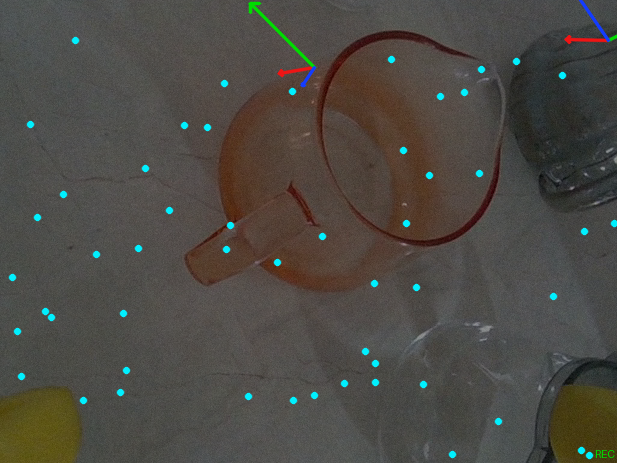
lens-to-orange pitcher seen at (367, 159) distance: 25.2 cm
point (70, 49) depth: 20.1 cm
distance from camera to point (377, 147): 25.4 cm
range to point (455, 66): 17.8 cm
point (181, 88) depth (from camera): 21.8 cm
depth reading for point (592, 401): 8.1 cm
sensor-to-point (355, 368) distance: 23.4 cm
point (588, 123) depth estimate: 24.5 cm
